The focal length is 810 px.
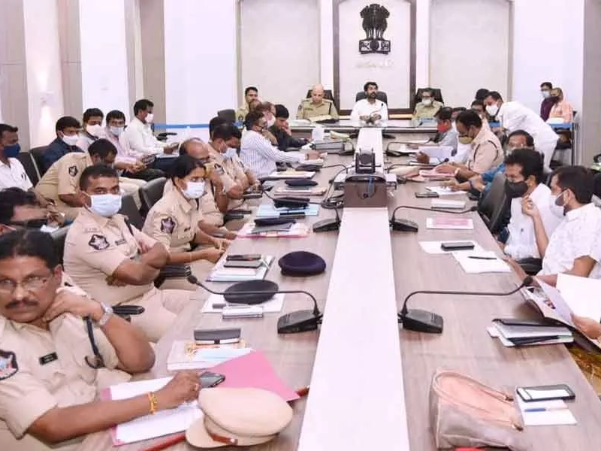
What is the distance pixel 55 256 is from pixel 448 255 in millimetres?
1950

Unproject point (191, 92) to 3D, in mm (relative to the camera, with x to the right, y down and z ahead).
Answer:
(-1750, -2139, 13060)

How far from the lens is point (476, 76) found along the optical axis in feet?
45.7

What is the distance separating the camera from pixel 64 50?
8647 mm

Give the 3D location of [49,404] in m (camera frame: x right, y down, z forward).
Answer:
(-0.64, 0.46, 2.06)

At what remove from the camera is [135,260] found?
369cm

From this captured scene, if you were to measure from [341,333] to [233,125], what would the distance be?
14.3ft

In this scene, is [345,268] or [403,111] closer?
[345,268]

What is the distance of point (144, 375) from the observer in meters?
2.36

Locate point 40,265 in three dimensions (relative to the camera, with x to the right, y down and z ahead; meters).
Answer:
(-0.71, 0.11, 2.22)

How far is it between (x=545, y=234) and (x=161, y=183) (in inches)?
98.0

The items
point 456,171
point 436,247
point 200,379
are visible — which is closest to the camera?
point 200,379

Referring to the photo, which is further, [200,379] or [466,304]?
[466,304]

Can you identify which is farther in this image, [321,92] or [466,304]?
[321,92]

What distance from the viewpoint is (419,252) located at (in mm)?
3732

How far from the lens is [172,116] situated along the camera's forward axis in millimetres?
12581

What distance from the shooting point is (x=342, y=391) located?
1.86m

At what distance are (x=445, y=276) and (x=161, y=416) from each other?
5.29ft

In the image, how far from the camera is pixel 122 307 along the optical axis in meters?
3.12

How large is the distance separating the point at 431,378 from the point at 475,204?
3.15m

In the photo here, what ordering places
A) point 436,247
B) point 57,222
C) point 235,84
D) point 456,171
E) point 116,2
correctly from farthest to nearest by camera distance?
point 235,84 > point 116,2 > point 456,171 > point 57,222 > point 436,247

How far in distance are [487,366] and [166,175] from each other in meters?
6.28

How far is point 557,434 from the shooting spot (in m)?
1.92
